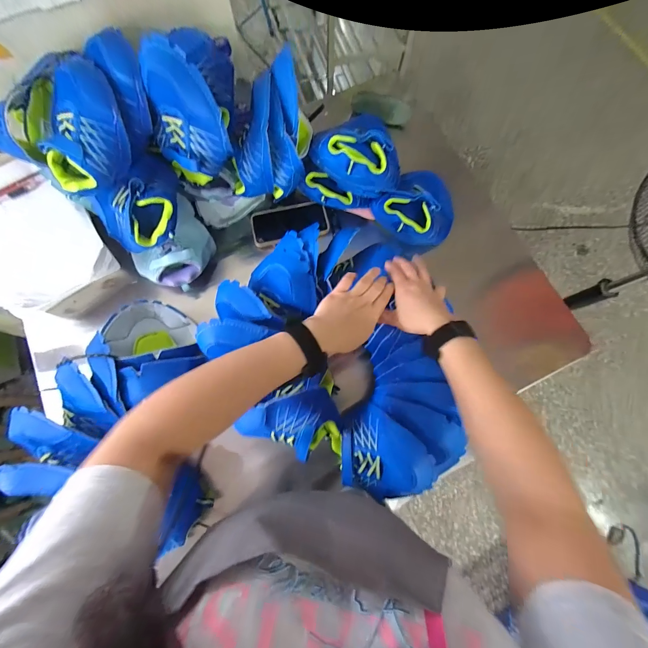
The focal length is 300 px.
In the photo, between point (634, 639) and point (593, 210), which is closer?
point (634, 639)

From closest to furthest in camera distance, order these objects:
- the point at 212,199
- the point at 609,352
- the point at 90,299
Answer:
the point at 212,199, the point at 90,299, the point at 609,352

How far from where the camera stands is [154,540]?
0.749 feet

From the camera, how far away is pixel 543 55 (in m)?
1.593

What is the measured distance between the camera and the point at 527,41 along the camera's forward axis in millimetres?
1575

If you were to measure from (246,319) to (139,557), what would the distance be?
0.985ft

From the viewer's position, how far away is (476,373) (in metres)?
0.328

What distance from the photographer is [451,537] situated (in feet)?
3.846

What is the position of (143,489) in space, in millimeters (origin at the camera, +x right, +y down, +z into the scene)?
(-137, 126, 228)

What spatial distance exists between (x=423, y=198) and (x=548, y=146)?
67.04 inches

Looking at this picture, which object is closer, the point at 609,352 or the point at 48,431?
the point at 48,431

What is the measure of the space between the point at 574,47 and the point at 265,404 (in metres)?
2.398

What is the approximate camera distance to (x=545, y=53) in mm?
1588

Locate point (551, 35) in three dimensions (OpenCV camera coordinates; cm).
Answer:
(116.9, -148.6, 155.1)

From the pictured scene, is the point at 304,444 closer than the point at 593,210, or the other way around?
the point at 304,444

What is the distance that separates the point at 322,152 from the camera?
53.1cm

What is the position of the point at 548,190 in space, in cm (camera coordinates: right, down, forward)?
(119.8, -71.2, 160.7)

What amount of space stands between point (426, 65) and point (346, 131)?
1.677 meters

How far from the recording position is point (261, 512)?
0.236 meters

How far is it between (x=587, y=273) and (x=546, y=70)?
112.1cm

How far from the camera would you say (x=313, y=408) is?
44.0cm

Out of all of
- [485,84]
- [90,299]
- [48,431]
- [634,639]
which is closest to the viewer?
[634,639]

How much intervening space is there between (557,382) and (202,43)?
1.614 meters
